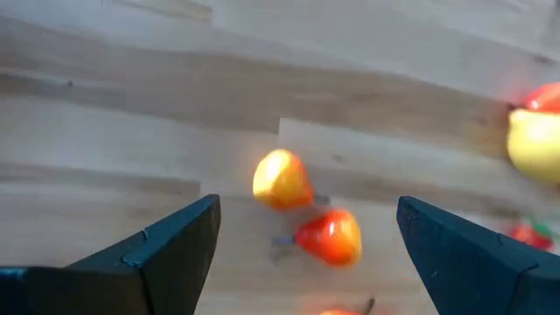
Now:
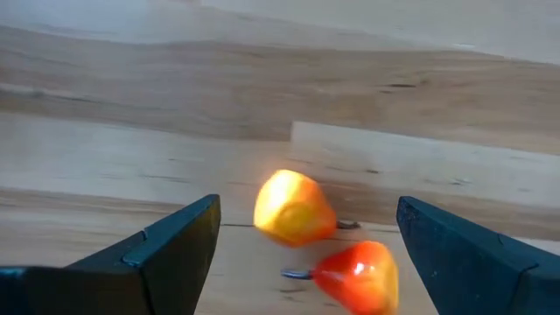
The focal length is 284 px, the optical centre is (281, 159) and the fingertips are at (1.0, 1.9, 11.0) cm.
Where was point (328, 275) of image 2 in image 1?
[309, 236]
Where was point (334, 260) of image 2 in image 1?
[313, 226]
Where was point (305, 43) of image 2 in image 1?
[290, 60]
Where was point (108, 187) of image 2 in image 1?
[122, 165]
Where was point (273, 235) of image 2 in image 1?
[268, 202]
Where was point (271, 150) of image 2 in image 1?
[261, 139]
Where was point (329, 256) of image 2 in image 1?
[309, 223]
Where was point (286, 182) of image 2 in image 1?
[279, 160]
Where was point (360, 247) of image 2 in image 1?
[332, 215]
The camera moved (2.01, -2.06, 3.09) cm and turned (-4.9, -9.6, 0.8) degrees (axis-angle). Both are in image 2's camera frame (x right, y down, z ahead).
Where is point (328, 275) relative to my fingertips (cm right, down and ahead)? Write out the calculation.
Same point in image 1: (309, 236)
Lens distortion: small
Without the rotation = (309, 236) rotated by (4.9, 9.6, -0.8) degrees = (358, 212)
Disparity in y = 212 − 275 = -63 px
Pixels from centre = 212 − 159 = 53 px
Depth = (focal length × move down − pixels from centre × move ahead) ÷ disparity = (284 × (-2.06) − 53 × 3.09) ÷ (-63) = (-585.04 − 163.77) ÷ (-63) = -748.81 ÷ (-63) = 11.9 cm
Right of the camera = (x − centre x) × depth ÷ focal length = (328 − 281) × 11.9 ÷ 284 = 2.0 cm
Down from the camera = (y − centre y) × depth ÷ focal length = (275 − 159) × 11.9 ÷ 284 = 4.9 cm
From the fingertips = (right, down, depth) − fingertips = (2.0, 4.9, 11.9) − (1.0, 1.9, 11.0) = (1.0, 3.0, 0.9) cm
Would the fingertips close on that exact spot? no
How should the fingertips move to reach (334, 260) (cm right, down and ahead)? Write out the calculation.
Same point in image 1: (313, 226)
Lens distortion: small
Without the rotation = (313, 226) rotated by (4.9, 9.6, -0.8) degrees = (362, 202)
Disparity in y = 202 − 260 = -58 px
Pixels from centre = 202 − 159 = 43 px
Depth = (focal length × move down − pixels from centre × move ahead) ÷ disparity = (284 × (-2.06) − 43 × 3.09) ÷ (-58) = (-585.04 − 132.87) ÷ (-58) = -717.91 ÷ (-58) = 12.4 cm
Right of the camera = (x − centre x) × depth ÷ focal length = (334 − 281) × 12.4 ÷ 284 = 2.3 cm
Down from the camera = (y − centre y) × depth ÷ focal length = (260 − 159) × 12.4 ÷ 284 = 4.4 cm
From the fingertips = (right, down, depth) − fingertips = (2.3, 4.4, 12.4) − (1.0, 1.9, 11.0) = (1.3, 2.5, 1.4) cm
Would the fingertips close on that exact spot? no
